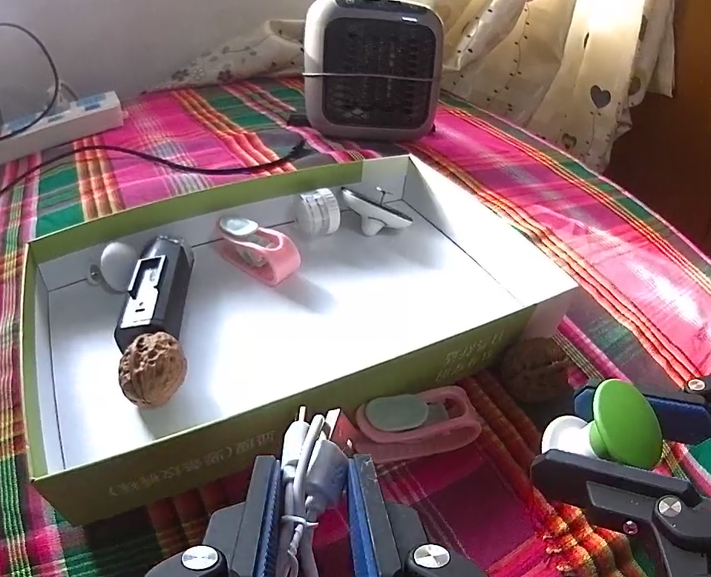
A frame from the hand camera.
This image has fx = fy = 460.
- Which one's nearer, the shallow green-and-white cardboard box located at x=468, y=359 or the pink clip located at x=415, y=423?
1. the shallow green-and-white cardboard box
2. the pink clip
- 2. the pink clip
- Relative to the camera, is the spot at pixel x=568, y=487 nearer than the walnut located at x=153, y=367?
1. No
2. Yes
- 2. Yes
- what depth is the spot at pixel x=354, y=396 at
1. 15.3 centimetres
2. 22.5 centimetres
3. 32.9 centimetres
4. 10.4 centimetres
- 1. 15.3 centimetres
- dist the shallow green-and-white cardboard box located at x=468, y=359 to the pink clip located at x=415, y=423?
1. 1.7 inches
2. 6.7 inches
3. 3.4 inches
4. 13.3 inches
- 1. 1.7 inches
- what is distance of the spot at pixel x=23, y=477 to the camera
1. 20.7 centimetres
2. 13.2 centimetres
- 2. 13.2 centimetres
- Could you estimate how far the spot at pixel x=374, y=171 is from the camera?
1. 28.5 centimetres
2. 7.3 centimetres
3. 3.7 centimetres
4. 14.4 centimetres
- 1. 28.5 centimetres
